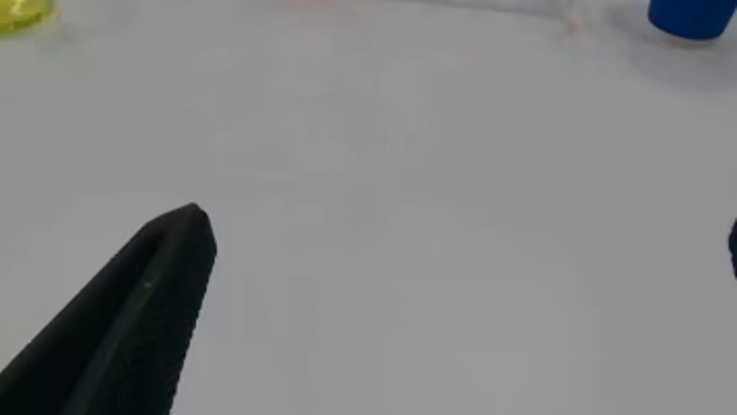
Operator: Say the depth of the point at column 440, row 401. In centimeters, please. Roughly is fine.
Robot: approximately 26 cm
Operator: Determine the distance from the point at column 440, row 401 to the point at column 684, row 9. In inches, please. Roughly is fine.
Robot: approximately 15 in
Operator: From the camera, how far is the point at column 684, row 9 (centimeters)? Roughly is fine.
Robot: approximately 48 cm
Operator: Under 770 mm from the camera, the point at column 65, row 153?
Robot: yep
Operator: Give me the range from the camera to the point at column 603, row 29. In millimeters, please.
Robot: approximately 509 mm
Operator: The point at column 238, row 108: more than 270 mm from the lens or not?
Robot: yep
